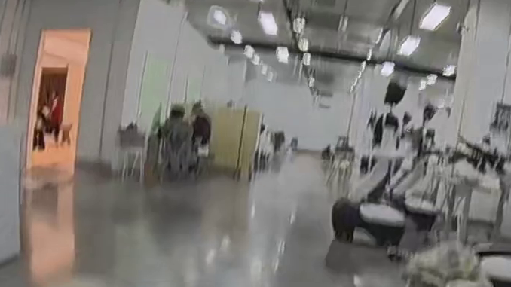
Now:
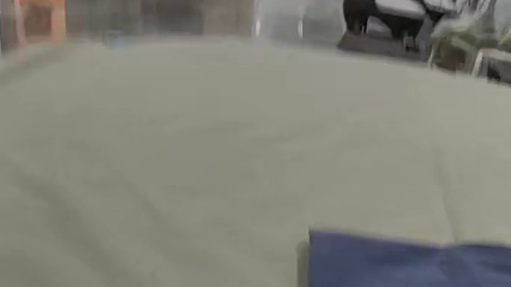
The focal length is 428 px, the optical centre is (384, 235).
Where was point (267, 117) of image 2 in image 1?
out of view
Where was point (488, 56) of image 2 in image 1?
out of view
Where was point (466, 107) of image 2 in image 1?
out of view
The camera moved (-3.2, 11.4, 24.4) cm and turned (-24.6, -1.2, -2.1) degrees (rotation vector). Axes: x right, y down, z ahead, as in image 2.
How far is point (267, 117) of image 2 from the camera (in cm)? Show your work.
Same point in image 1: out of view, so can't triangulate
Depth by eye ≈ 50.1 cm
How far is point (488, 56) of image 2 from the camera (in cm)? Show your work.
Same point in image 1: out of view, so can't triangulate
Depth by eye ≈ 132.3 cm
